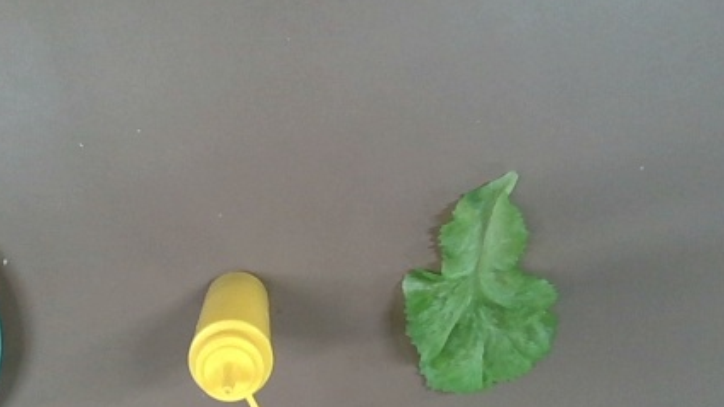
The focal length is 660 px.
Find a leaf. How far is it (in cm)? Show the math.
Position in the image: (481, 322)
Edges: (405, 311), (521, 272)
Size in pixels = √((521 − 405)² + (311 − 272)²) = 122 px
Physical size ≈ 8.8 cm
Depth = focal length × physical size / size in pixels = 660 × 8.8 / 122 = 47.6 cm
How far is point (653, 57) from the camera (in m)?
0.463
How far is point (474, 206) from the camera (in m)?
0.482
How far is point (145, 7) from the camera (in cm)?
45.0
